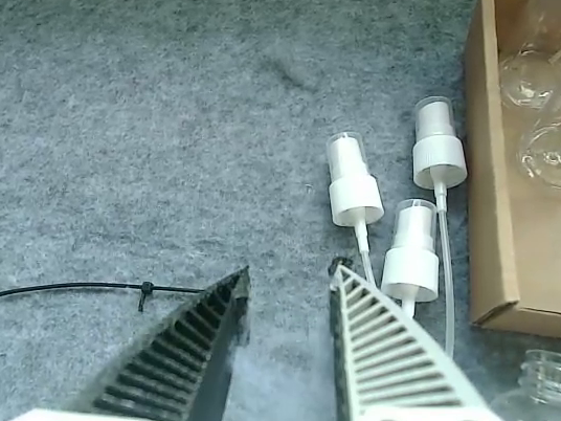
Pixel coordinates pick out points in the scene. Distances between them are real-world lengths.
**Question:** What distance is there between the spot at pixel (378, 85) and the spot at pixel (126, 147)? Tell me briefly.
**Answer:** Around 0.140 m.

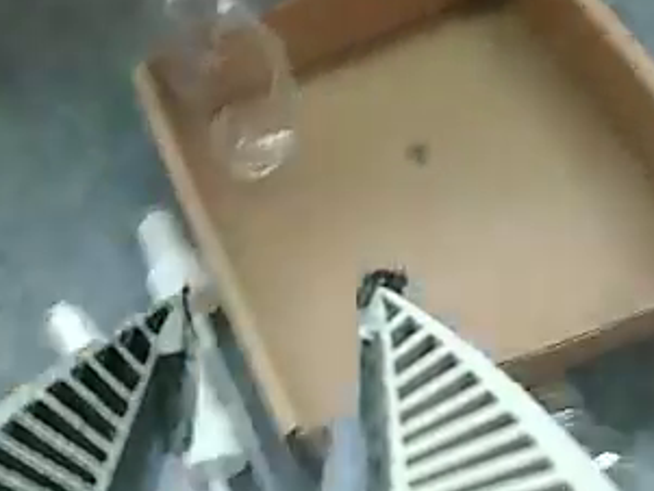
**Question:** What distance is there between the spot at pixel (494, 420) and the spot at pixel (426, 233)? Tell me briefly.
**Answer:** Around 0.241 m.

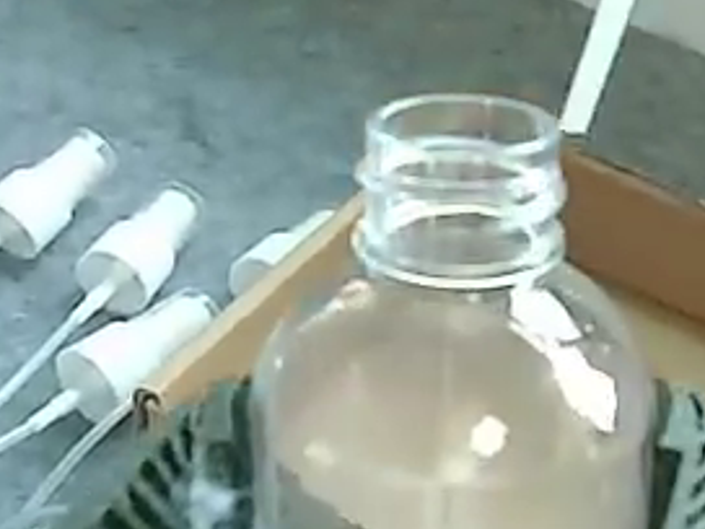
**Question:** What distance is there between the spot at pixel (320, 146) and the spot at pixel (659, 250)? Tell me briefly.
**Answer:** Around 0.129 m.

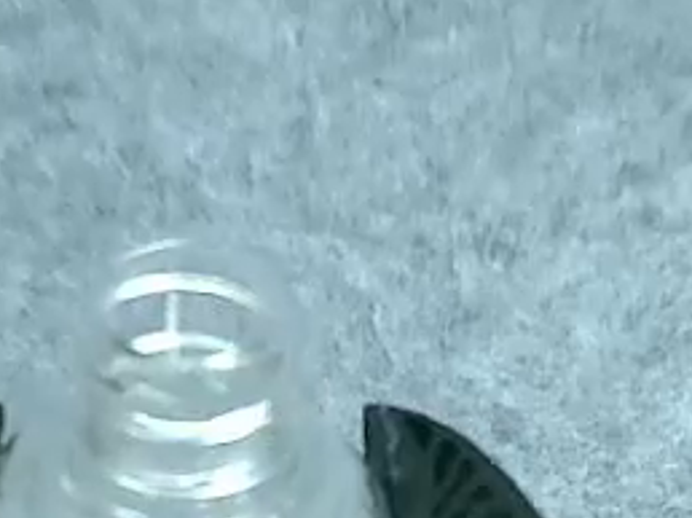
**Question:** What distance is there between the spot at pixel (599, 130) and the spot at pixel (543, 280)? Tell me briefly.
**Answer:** Around 0.029 m.

